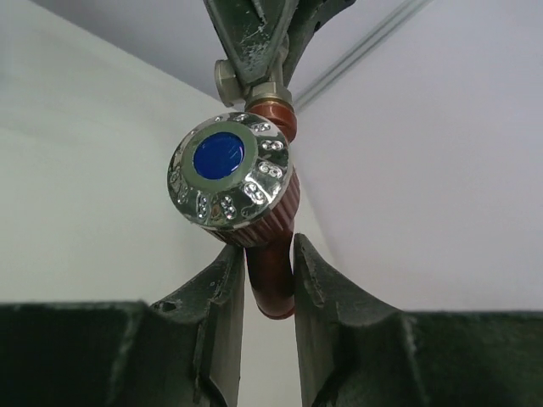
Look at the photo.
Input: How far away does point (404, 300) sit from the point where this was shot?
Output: The estimated depth of point (404, 300) from the camera is 71.5 cm.
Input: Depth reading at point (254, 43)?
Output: Point (254, 43) is at a depth of 16.9 cm.
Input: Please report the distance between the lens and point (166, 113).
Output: The camera sees point (166, 113) at a depth of 63.3 cm.
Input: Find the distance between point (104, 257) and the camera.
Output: In this image, the depth of point (104, 257) is roughly 39.3 cm.
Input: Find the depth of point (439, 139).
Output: The picture puts point (439, 139) at a depth of 72.8 cm.
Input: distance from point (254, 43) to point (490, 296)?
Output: From point (254, 43) to point (490, 296) it is 66.6 cm.
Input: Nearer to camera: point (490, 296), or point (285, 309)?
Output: Of point (490, 296) and point (285, 309), the camera is closer to point (285, 309).
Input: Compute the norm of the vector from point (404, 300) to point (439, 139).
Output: The distance separating point (404, 300) and point (439, 139) is roughly 36.2 cm.
